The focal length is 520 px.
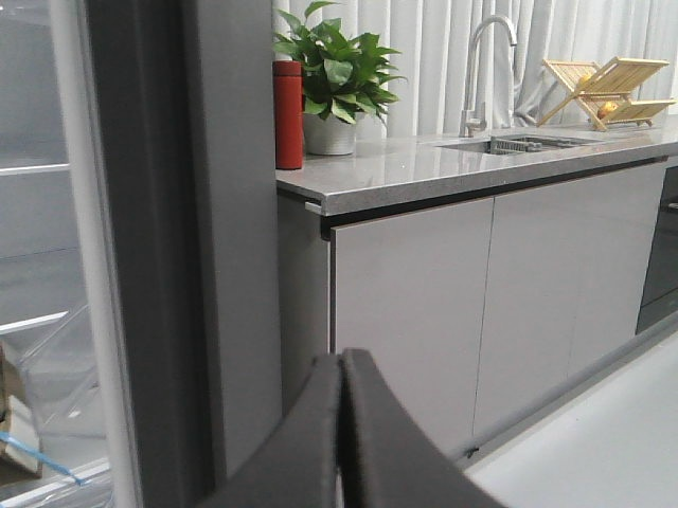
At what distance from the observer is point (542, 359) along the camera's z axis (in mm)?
1566

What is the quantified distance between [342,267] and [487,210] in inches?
17.15

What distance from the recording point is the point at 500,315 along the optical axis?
1356 mm

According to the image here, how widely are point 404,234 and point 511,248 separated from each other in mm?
397

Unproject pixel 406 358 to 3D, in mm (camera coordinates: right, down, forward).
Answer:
(138, 253, 1140)

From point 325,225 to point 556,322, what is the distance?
3.108ft

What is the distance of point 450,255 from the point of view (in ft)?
3.838

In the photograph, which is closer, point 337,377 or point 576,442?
point 337,377

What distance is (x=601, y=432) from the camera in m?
1.733

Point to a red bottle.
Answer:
(288, 110)

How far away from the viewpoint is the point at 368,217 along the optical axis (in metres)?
1.017

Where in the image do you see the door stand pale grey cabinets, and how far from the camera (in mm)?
(424,307), 1144 mm

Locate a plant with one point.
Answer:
[334,75]

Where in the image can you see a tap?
(468, 93)

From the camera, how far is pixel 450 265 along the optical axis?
1.176 metres

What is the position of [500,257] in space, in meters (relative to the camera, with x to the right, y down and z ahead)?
(0.394, 0.037, 1.300)

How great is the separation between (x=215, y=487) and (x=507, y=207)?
1119 mm

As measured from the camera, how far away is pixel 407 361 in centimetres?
114.4

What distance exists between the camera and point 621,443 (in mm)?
1683

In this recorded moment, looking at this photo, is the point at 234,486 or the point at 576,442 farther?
the point at 576,442

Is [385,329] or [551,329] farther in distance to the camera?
[551,329]
